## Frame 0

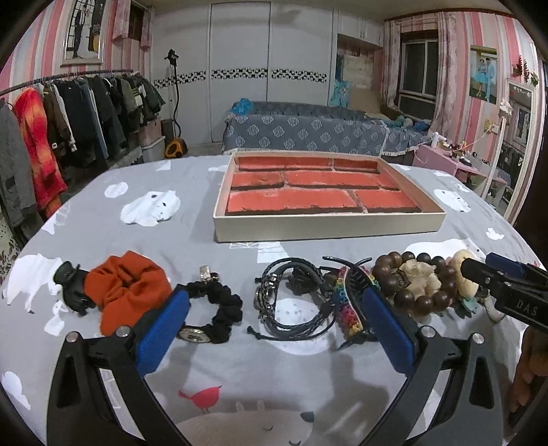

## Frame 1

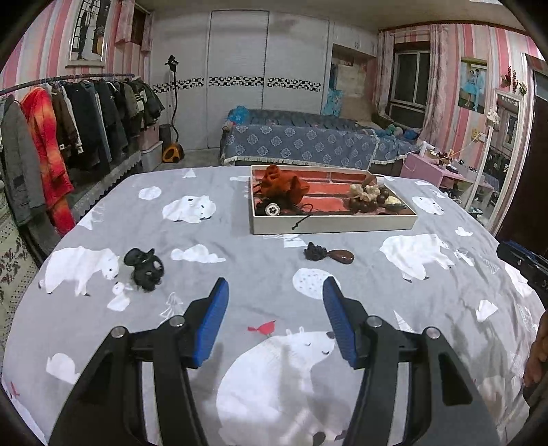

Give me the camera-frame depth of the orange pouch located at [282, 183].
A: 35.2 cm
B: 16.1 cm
A
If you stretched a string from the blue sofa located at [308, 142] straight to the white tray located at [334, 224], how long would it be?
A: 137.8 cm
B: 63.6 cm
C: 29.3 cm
A
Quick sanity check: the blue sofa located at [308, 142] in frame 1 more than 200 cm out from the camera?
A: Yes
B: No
B
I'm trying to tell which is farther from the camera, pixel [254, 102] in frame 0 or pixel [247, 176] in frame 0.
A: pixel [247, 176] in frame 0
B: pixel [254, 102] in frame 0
B
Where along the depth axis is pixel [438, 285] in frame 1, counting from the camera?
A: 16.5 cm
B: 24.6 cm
B
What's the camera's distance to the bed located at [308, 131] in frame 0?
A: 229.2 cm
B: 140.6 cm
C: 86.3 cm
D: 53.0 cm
B
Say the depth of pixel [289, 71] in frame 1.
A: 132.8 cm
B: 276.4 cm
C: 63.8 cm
B
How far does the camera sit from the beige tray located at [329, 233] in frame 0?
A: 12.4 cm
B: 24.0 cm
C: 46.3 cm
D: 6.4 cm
B
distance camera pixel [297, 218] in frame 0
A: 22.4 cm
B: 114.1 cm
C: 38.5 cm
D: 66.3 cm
A
